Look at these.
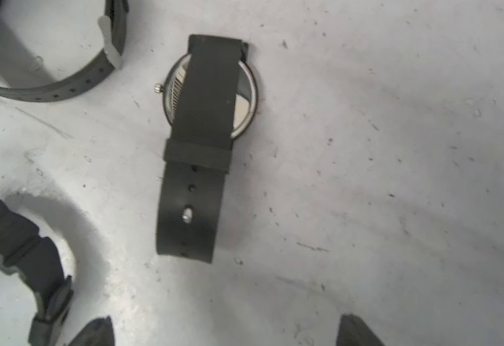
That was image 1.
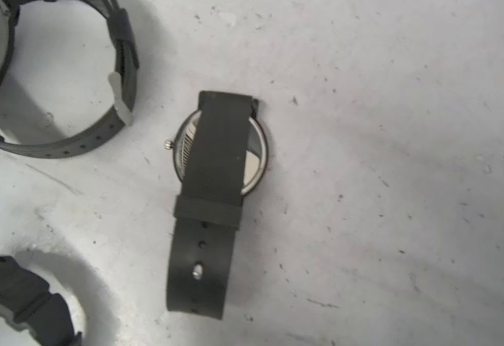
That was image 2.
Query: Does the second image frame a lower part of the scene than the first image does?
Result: No
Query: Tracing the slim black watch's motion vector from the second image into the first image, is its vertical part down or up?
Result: Up
